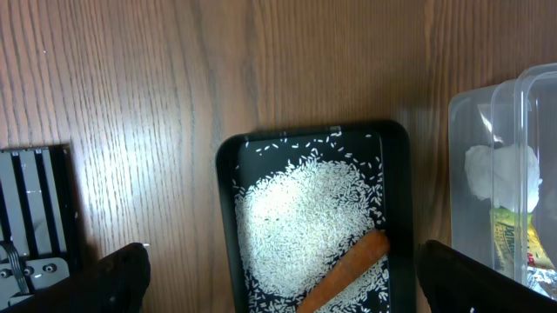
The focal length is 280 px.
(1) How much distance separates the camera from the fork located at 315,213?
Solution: This photo doesn't show any fork.
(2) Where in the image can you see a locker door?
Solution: I'd need a view that shows the locker door, and this one doesn't.
